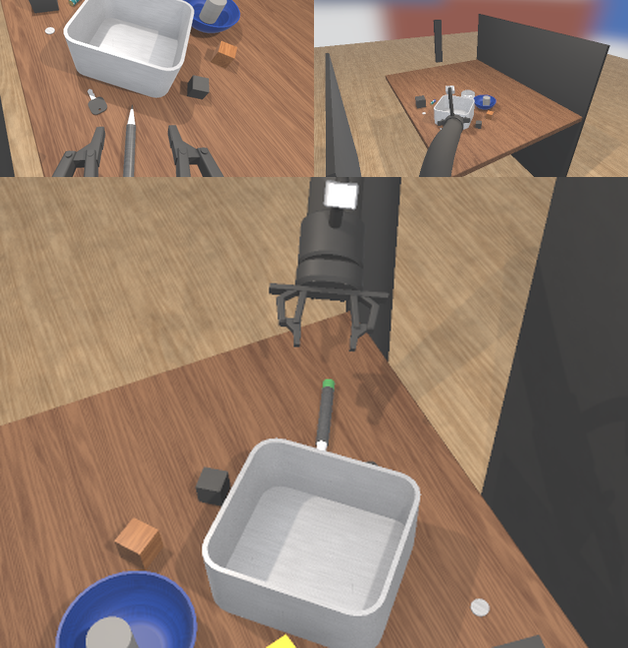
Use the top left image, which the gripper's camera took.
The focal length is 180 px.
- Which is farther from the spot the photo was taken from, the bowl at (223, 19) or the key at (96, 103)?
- The bowl is deeper.
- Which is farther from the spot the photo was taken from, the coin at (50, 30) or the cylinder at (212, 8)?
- The cylinder is deeper.
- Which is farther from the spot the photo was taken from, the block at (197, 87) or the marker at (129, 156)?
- The block is deeper.
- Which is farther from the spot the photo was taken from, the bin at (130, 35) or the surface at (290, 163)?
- The bin at (130, 35) is deeper.
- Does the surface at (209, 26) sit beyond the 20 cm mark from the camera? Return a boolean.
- true
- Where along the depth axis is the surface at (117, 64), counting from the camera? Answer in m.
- 0.25 m or so.
